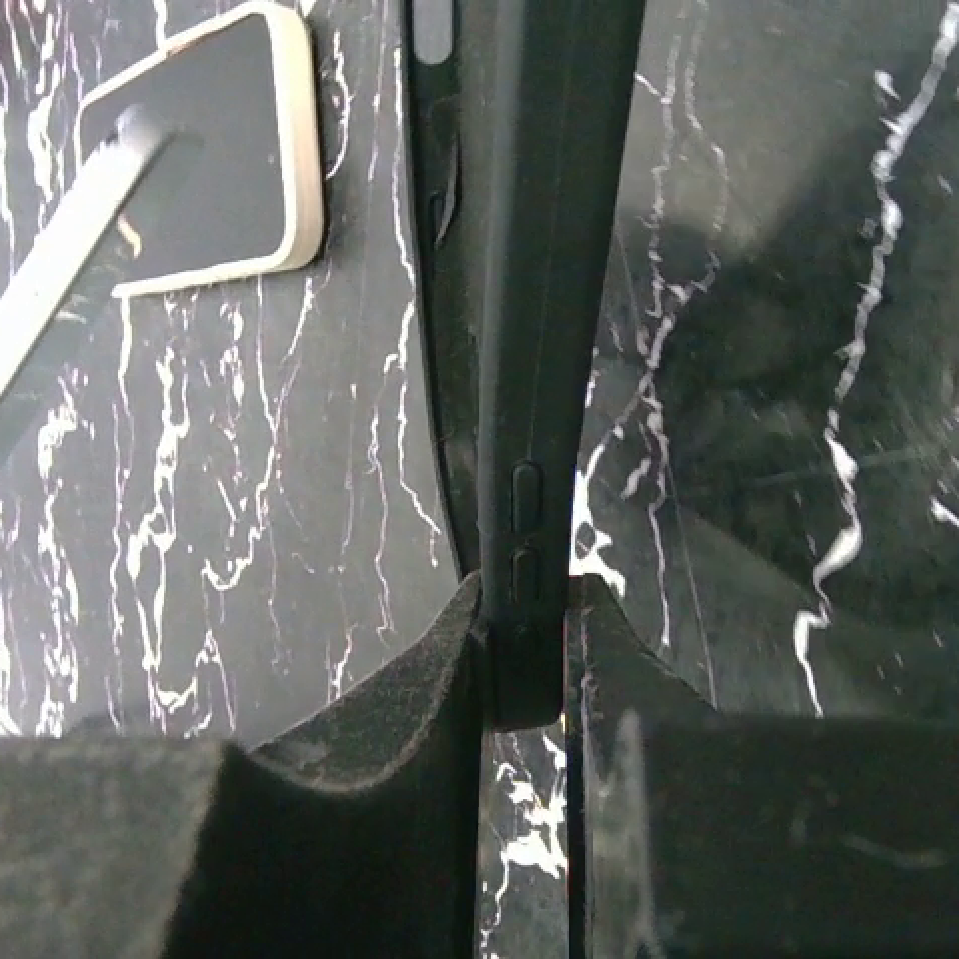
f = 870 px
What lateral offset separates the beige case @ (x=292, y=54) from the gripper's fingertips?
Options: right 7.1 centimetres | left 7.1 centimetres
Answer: left 7.1 centimetres
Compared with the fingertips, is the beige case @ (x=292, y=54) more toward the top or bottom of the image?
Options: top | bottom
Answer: top
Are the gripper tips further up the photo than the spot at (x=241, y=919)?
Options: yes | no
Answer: yes
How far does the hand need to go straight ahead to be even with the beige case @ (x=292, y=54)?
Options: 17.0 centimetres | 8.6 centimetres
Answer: 17.0 centimetres
